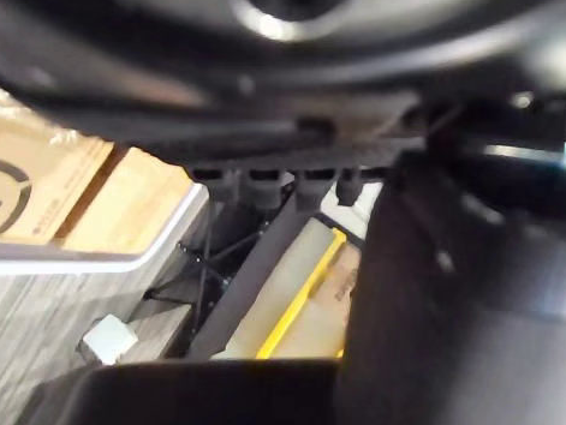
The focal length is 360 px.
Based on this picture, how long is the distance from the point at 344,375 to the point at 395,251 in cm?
2.7

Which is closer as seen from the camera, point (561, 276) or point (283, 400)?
point (561, 276)

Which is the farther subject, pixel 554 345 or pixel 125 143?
pixel 125 143

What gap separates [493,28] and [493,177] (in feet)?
0.063

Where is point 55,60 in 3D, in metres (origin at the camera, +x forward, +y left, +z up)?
(0.052, 0.031, 0.021)

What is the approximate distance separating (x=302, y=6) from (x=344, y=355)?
5.8cm

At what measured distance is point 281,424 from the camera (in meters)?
0.085

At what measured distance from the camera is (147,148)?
68mm

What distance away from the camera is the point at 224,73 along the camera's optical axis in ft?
0.168

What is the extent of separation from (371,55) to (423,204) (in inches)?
0.85

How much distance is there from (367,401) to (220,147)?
5.1 centimetres

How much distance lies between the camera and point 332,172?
87mm

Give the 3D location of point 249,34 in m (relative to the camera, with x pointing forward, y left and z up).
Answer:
(0.048, 0.004, 0.023)

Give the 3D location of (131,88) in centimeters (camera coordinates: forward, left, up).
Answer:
(5.4, 2.2, 1.8)

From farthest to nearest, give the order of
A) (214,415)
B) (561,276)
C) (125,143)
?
(214,415), (125,143), (561,276)

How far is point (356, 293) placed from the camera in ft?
0.217

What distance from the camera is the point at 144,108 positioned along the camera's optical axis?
0.186ft

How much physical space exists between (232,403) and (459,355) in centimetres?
6.4

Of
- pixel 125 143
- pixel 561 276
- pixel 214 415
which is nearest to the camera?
pixel 561 276

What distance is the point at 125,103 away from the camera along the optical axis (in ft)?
0.185

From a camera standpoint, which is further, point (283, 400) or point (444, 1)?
point (283, 400)

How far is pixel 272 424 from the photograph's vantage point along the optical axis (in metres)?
0.085

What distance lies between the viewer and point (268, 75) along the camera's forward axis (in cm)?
5.1
